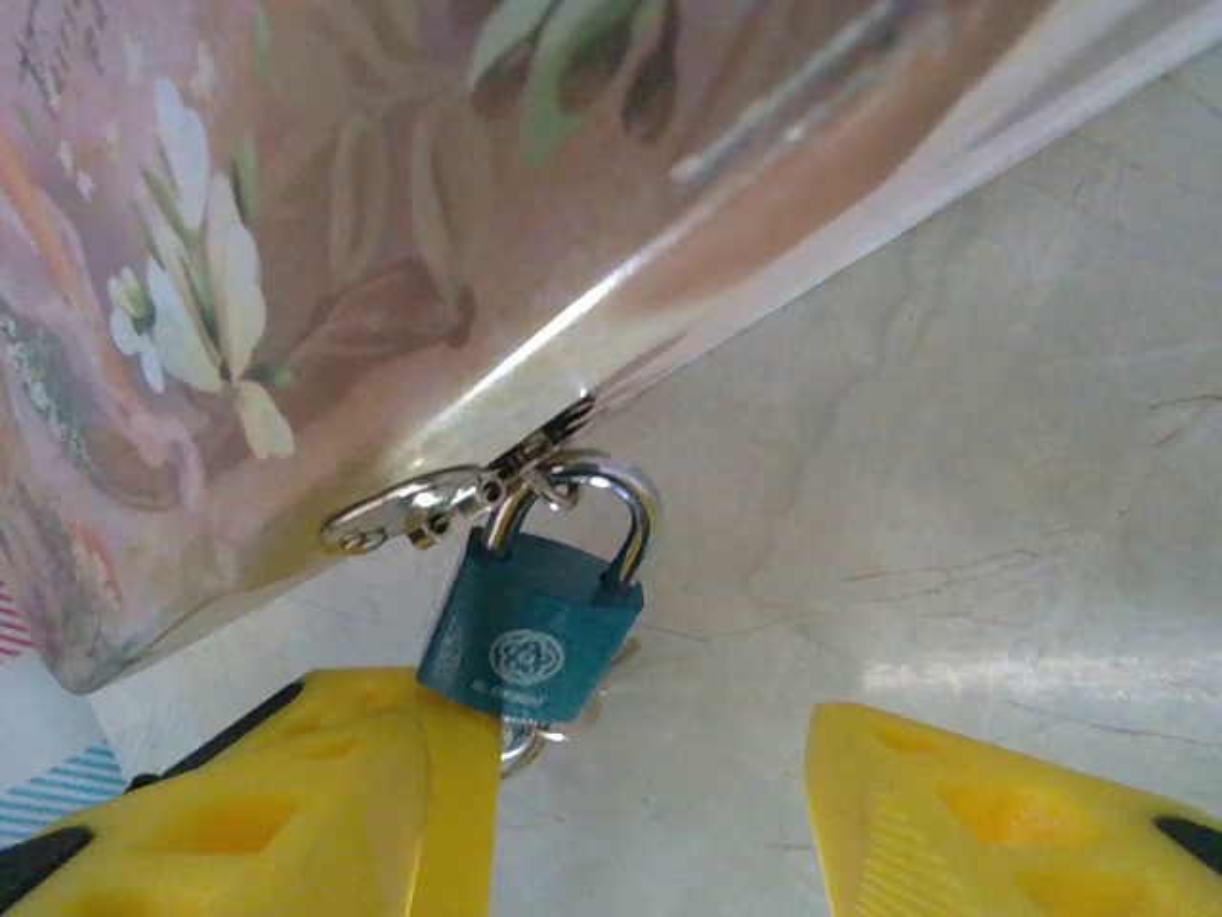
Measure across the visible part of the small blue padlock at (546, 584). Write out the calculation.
Physical size ~ 2.4 cm
Edges: (467, 553), (634, 619)
Size in pixels = sqrt((634 - 467)**2 + (619 - 553)**2) = 180 px
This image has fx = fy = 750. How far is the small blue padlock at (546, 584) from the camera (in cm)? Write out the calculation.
Depth = focal length * physical size / size in pixels = 750 * 2.4 / 180 = 10.0 cm
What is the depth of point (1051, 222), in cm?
9.8
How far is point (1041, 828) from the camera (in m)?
0.069
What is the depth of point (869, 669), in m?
0.135
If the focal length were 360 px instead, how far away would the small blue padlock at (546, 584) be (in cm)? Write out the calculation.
Depth = focal length * physical size / size in pixels = 360 * 2.4 / 180 = 4.8 cm
